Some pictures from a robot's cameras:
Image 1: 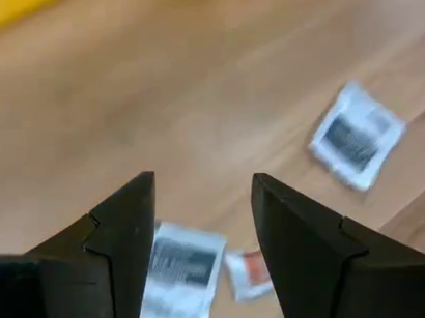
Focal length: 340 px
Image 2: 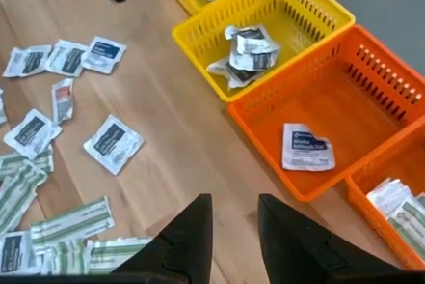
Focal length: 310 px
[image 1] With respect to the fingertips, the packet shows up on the right side of the frame.
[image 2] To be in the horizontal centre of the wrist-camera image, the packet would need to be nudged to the left.
